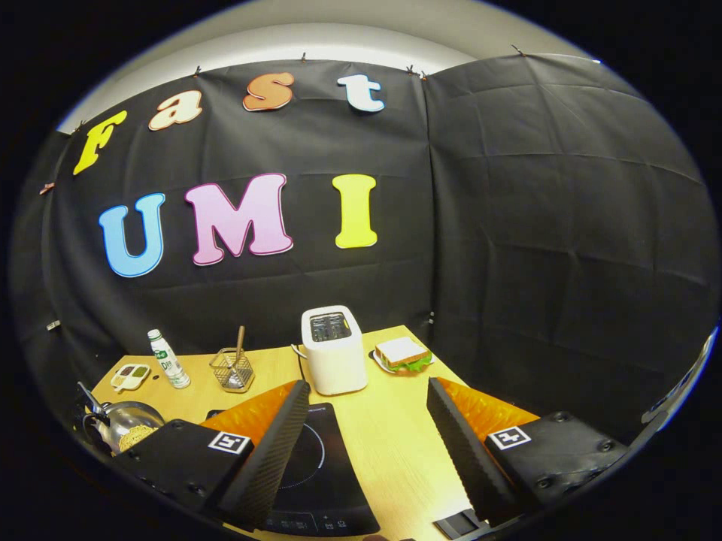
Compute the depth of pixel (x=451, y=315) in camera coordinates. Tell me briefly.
It's about 1050 mm away.
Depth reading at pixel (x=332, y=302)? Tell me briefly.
1012 mm, roughly.
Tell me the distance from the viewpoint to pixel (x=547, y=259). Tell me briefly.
Close to 640 mm.
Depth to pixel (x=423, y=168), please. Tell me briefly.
It's 1085 mm away.
